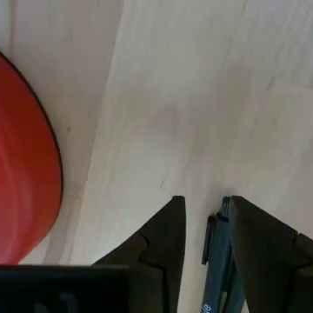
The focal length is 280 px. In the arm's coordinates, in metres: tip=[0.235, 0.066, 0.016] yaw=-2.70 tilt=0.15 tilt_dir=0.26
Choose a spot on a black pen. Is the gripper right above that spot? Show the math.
Black pen: at (214, 253)
Spot straight below the gripper: (204, 177)
Offset right in the image ≈ 0.007 m
Offset up in the image ≈ -0.041 m
Image right, in the arm's axes = (cos(yaw), sin(yaw)) = (cos(-2.70), sin(-2.70)) = (-0.904, -0.427)
Image up, in the arm's axes = (-sin(yaw), cos(yaw)) = (0.427, -0.904)
Move = offset right × image right + offset up × image up = 0.007 × (-0.904, -0.427) + (-0.041) × (0.427, -0.904) = (-0.024, 0.034) m
New position = tip + move = (0.235, 0.066) + (-0.024, 0.034) = (0.211, 0.100) m
Length of the move = √((-0.024)² + 0.034²) = 0.042 m
Lined up (within 0.02 m)? 0.042 ≥ 0.02, so no
